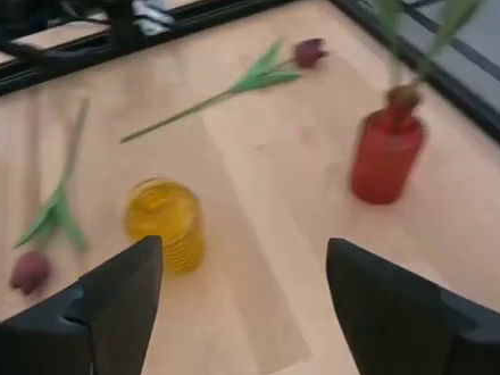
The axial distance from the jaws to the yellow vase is 18.9 cm.
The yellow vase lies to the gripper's left.
